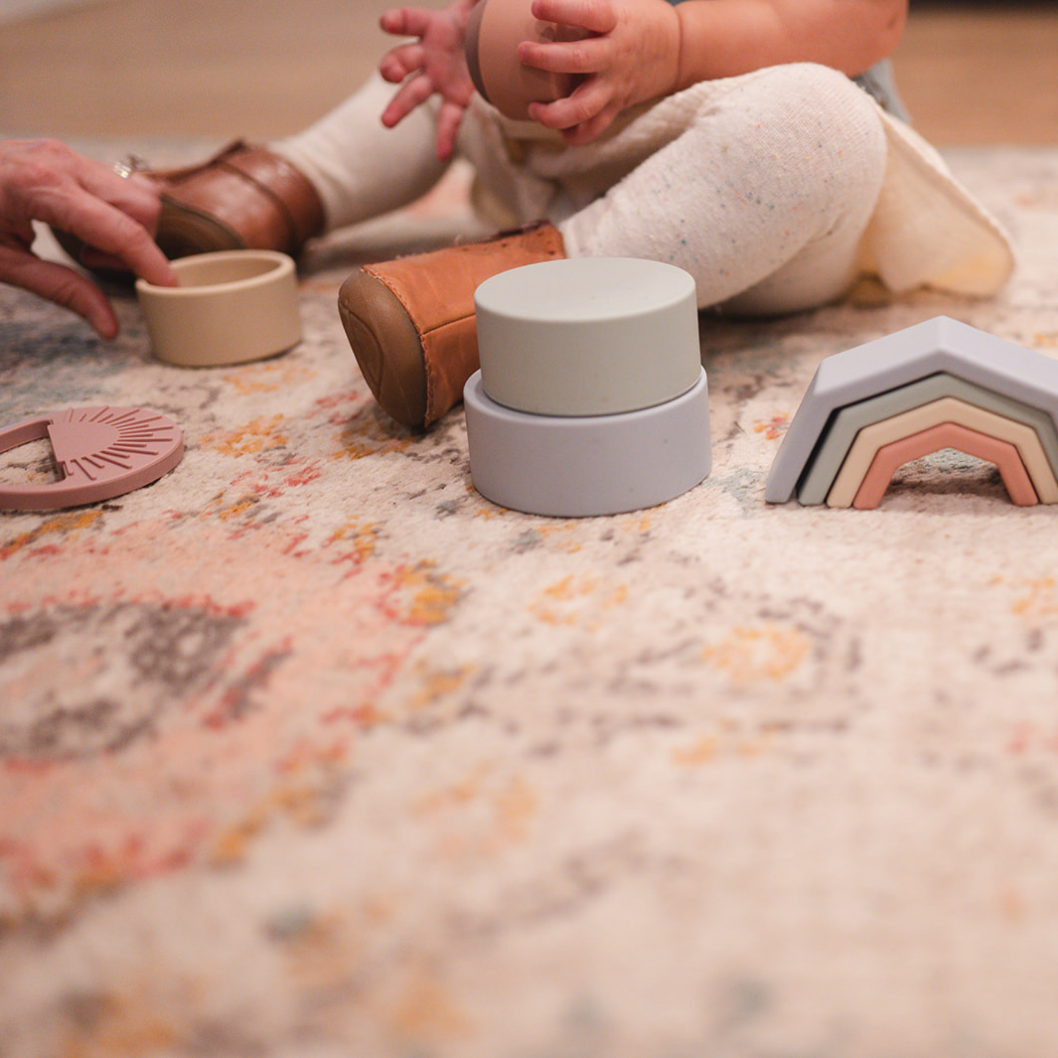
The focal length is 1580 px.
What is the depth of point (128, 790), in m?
0.435
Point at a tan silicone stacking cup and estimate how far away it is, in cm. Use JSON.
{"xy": [224, 309], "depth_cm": 66.1}
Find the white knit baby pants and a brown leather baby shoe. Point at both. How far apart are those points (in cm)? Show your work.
White knit baby pants: pixel (653, 182), depth: about 61.2 cm
Brown leather baby shoe: pixel (231, 205), depth: about 73.0 cm
Offset across the image: about 18.6 cm
Depth offset = 73.0 - 61.2 = 11.8 cm
Straight-line distance = sqrt(offset across the image^2 + depth offset^2) = sqrt(18.6^2 + 11.8^2) = 22.0 cm
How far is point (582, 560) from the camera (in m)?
0.508
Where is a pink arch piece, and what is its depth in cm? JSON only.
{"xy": [946, 441], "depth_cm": 51.4}
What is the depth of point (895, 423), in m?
0.513
